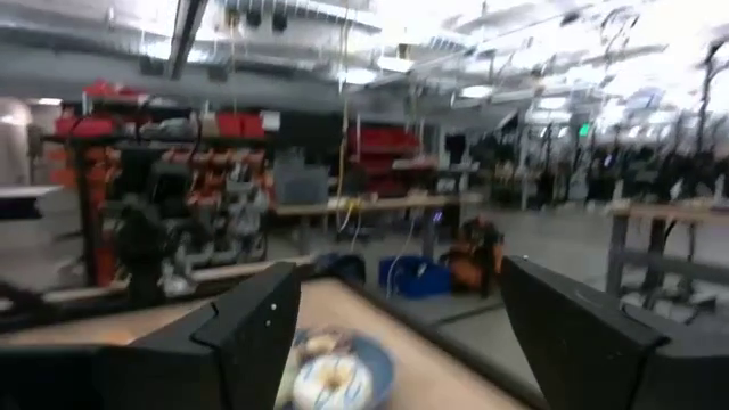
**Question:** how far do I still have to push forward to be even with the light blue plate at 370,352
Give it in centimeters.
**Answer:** approx. 27.3 cm

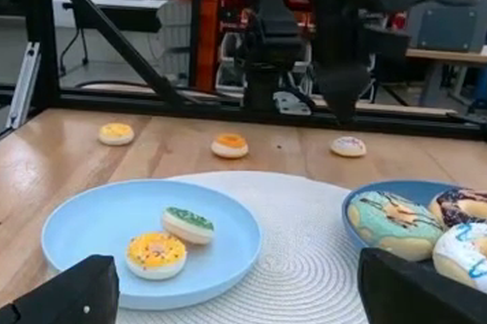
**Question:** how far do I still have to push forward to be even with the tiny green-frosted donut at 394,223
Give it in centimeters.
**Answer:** approx. 23.7 cm

